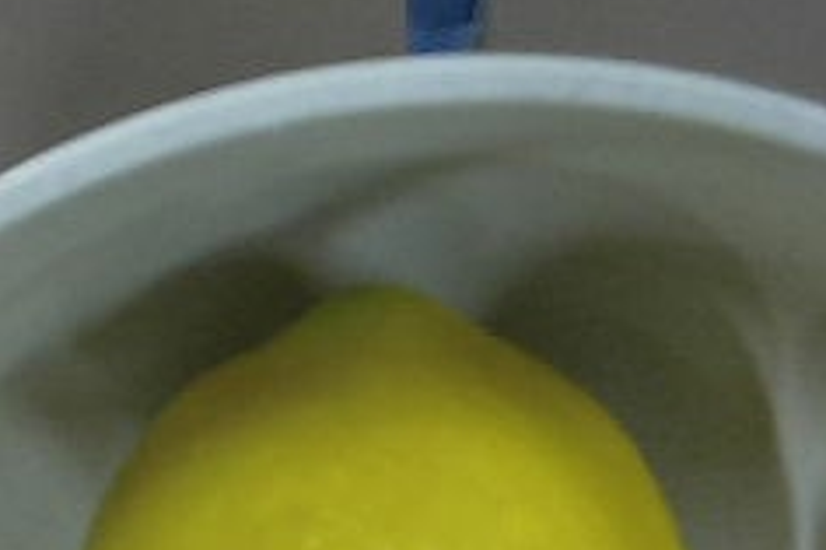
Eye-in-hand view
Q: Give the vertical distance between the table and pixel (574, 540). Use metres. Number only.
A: 0.051
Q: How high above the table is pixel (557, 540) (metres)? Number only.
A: 0.052
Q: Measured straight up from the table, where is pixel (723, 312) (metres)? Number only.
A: 0.000
